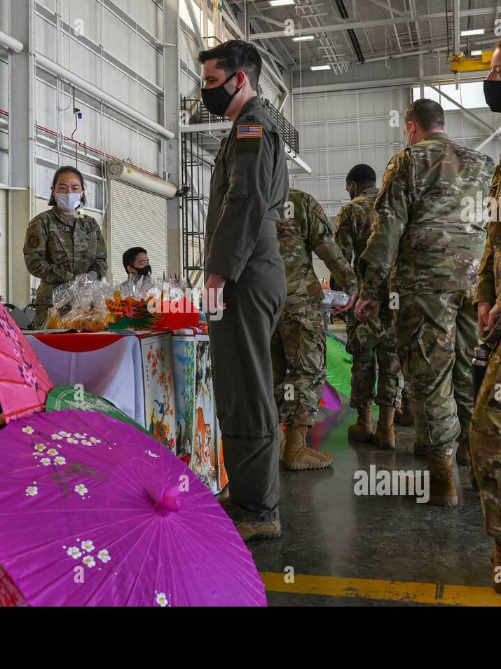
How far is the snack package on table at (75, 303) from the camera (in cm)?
321.9
